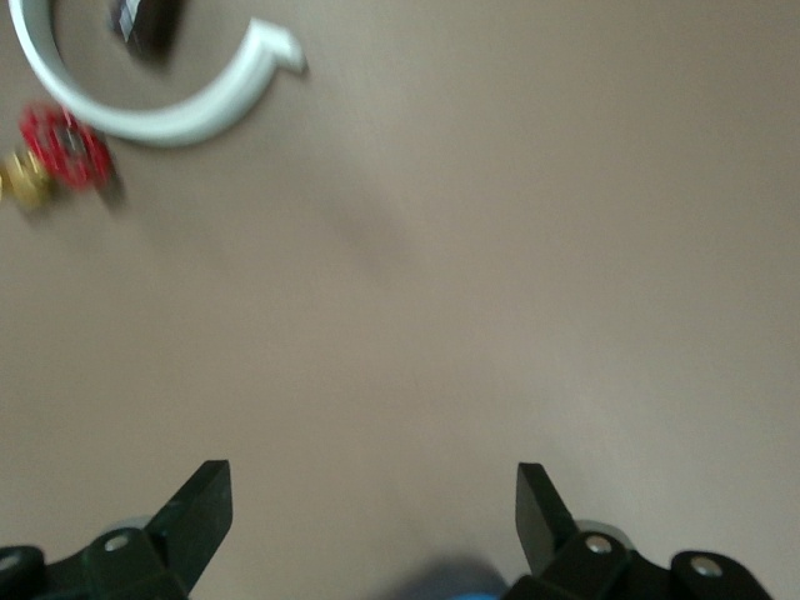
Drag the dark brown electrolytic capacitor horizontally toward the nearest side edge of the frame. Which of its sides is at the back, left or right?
right

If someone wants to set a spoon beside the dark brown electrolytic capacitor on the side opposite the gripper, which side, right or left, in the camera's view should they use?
left

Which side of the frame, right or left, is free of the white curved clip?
right

